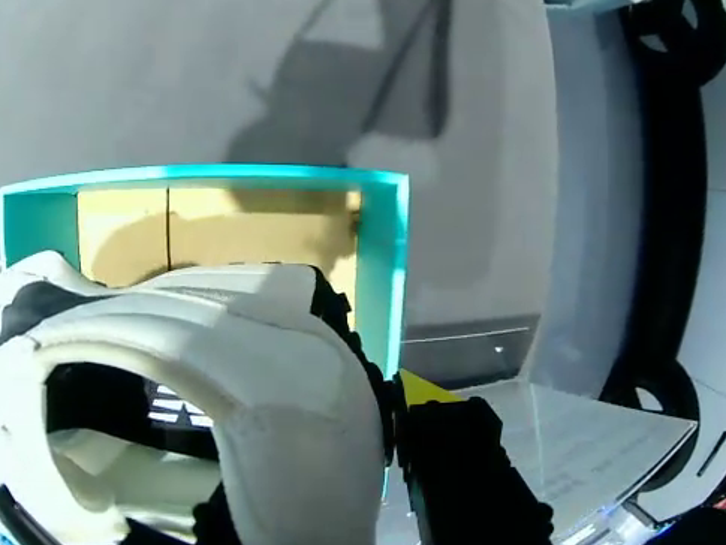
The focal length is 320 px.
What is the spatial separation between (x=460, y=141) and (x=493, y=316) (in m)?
0.232

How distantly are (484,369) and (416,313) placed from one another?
0.146 meters

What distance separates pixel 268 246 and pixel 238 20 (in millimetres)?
271

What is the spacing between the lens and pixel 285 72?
28.5 centimetres

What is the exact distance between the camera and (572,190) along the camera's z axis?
15.20 inches

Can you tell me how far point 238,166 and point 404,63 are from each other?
0.249 m

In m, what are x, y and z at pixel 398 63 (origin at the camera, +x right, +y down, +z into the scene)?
(0.038, -0.238, 0.303)

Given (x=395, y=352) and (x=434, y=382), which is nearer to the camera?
(x=395, y=352)

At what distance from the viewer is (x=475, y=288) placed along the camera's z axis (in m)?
0.383

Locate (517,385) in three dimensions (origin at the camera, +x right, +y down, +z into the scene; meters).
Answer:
(0.232, 0.176, 0.421)

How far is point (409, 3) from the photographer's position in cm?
28.4

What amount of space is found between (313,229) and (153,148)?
8.27 inches

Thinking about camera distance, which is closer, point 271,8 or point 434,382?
point 271,8

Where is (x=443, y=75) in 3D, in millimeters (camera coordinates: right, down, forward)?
(93, -233, 315)

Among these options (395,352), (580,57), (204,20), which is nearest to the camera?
(395,352)

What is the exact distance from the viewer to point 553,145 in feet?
1.186

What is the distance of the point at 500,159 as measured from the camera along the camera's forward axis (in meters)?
0.351

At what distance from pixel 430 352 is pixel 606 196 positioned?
39.4 centimetres

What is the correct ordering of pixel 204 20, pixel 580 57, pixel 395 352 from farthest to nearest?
1. pixel 580 57
2. pixel 204 20
3. pixel 395 352

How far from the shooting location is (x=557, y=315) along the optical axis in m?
0.428

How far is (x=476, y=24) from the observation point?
0.994 ft

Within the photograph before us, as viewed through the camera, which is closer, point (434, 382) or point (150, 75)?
point (150, 75)

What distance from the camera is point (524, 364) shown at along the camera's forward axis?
431 millimetres
